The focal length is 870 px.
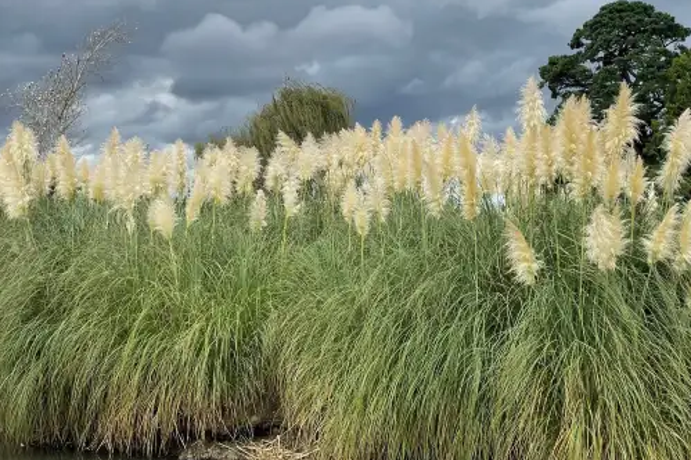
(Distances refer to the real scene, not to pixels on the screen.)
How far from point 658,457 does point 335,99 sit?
14.6m

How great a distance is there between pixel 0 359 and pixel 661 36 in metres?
31.7

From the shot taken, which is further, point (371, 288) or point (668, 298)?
point (371, 288)

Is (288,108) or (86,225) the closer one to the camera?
(86,225)

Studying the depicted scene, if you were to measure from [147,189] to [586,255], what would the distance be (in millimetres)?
4411

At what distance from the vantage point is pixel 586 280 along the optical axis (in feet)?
16.1

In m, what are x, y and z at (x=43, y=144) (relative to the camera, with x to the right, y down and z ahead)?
(-8.25, -2.38, 24.81)

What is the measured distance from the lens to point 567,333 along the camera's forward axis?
4.78 m

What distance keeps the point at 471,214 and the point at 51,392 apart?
3.82 metres

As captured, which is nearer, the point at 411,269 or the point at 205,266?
the point at 411,269

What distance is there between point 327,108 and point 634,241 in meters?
13.5

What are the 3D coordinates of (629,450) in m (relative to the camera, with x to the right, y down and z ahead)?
(1.51, 1.17, 4.64)

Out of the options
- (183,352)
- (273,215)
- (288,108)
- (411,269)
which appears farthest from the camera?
(288,108)

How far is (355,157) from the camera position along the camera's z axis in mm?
8118

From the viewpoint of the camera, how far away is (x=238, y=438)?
6914mm

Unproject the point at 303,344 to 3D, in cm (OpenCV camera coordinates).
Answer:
(-28, 79, 624)

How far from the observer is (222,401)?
6794 millimetres

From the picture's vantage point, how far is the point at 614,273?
489 centimetres

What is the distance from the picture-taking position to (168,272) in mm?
7178

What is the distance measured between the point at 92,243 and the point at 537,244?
13.6 feet

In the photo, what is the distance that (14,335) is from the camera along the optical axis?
7.42 metres

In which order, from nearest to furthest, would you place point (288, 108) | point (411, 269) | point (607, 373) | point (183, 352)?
point (607, 373), point (411, 269), point (183, 352), point (288, 108)

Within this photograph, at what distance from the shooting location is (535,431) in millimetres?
4812
